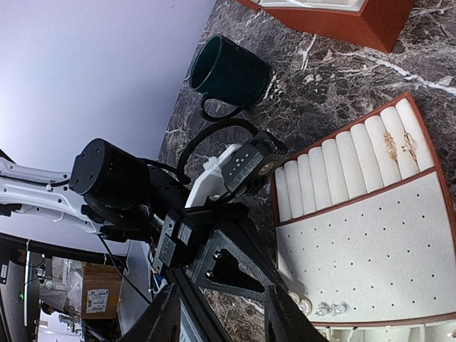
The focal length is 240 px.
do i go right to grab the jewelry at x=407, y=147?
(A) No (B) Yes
(B) Yes

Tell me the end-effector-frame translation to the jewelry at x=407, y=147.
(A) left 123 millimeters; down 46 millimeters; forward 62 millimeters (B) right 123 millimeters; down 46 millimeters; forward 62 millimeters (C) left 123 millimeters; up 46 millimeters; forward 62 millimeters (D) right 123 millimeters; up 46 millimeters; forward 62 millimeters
(D) right 123 millimeters; up 46 millimeters; forward 62 millimeters

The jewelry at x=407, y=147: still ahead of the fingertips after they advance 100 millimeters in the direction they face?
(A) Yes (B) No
(B) No

